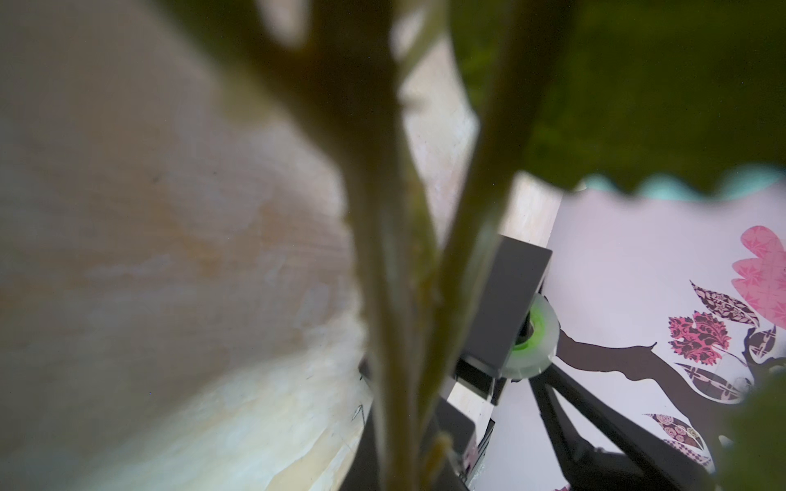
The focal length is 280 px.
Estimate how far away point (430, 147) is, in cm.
13.2
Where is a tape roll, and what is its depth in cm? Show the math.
Location: (530, 356)
Edge pixels: (521, 379), (552, 308)
Span in the image = sqrt((552 - 521)**2 + (379 - 308)**2) = 77 px
True span ~ 3.9 cm
Depth = focal length * true span / span in the image = 280 * 3.9 / 77 = 14.2 cm
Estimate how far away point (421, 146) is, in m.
0.126
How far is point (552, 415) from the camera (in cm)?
15.5
